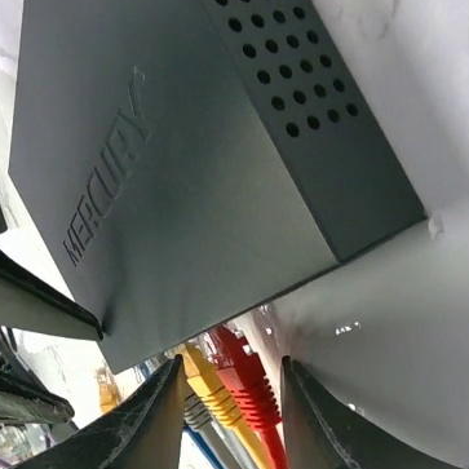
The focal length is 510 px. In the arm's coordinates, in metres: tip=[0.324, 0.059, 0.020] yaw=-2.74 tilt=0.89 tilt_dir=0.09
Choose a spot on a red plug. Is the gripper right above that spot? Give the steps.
Red plug: pixel (242, 372)
Where the gripper would land: (231, 374)
Gap right in the image ≈ 0.003 m
Gap up in the image ≈ 0.003 m
Image right, in the arm's axes = (cos(yaw), sin(yaw)) = (cos(-2.74), sin(-2.74)) = (-0.920, -0.391)
Image up, in the arm's axes = (-sin(yaw), cos(yaw)) = (0.391, -0.920)
Move = gap right × image right + gap up × image up = 0.003 × (-0.920, -0.391) + 0.003 × (0.391, -0.920) = (-0.002, -0.004) m
New position = tip + move = (0.324, 0.059) + (-0.002, -0.004) = (0.322, 0.055) m
Distance to move = √((-0.002)² + (-0.004)²) = 0.004 m
Lined up (within 0.02 m)? 0.004 < 0.02, so yes
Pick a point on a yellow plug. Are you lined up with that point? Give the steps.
Yellow plug: pixel (202, 374)
Where the gripper would land: (231, 374)
Gap right in the image ≈ -0.019 m
Gap up in the image ≈ -0.015 m
Image right, in the arm's axes = (cos(yaw), sin(yaw)) = (cos(-2.74), sin(-2.74)) = (-0.920, -0.391)
Image up, in the arm's axes = (-sin(yaw), cos(yaw)) = (0.391, -0.920)
Move = gap right × image right + gap up × image up = -0.019 × (-0.920, -0.391) + (-0.015) × (0.391, -0.920) = (0.012, 0.021) m
New position = tip + move = (0.324, 0.059) + (0.012, 0.021) = (0.336, 0.080) m
Distance to move = √(0.012² + 0.021²) = 0.024 m
Lined up (within 0.02 m)? 0.024 ≥ 0.02, so no
